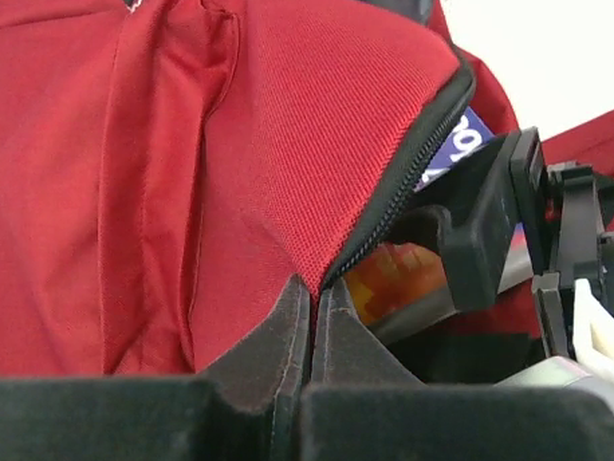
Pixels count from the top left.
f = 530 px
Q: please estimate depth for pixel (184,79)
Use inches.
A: It's about 11.5 inches away.
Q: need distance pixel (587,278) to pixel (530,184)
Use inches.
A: Straight line: 1.8 inches.
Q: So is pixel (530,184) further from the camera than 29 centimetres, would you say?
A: Nope
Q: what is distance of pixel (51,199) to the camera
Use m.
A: Looks like 0.286 metres.
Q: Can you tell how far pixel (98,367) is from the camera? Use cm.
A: 27.4 centimetres.
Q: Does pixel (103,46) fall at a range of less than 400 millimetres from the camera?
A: Yep
